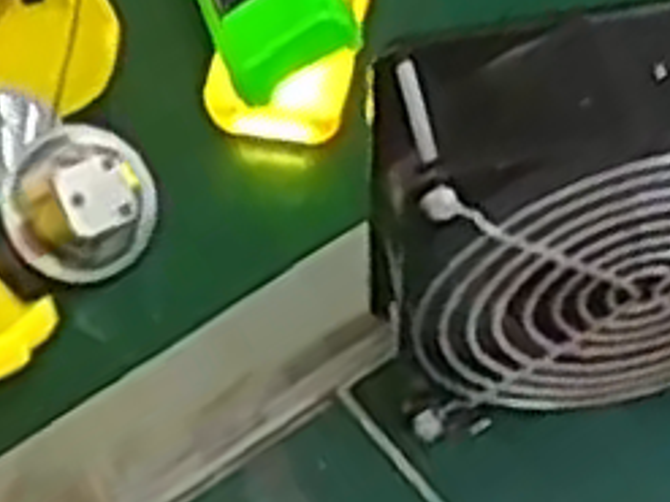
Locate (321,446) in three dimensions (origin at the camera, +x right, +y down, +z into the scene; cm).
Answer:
(-0.4, 5.2, 43.0)

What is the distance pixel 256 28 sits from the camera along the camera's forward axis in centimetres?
47.4

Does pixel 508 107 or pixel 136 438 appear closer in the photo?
pixel 508 107

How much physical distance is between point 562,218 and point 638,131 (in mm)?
27

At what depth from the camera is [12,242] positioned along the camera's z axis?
0.45 m

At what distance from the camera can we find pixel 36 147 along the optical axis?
46.2cm

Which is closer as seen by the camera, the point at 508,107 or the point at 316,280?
the point at 508,107

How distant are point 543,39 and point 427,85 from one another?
29 mm

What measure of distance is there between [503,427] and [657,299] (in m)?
0.07

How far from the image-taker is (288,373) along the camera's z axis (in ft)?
1.43

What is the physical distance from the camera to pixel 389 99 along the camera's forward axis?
358 mm

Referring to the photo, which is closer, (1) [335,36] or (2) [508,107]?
(2) [508,107]

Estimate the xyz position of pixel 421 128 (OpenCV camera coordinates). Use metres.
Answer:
(0.019, -0.027, 0.347)

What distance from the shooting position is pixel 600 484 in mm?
426

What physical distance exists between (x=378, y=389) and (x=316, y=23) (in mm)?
110

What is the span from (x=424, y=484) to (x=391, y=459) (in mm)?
11

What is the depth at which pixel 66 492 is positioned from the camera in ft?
1.38

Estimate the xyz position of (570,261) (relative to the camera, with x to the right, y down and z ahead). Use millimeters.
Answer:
(54, 2, 366)

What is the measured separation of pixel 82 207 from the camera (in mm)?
438

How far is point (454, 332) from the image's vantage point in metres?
0.39

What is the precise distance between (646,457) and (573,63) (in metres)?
0.13
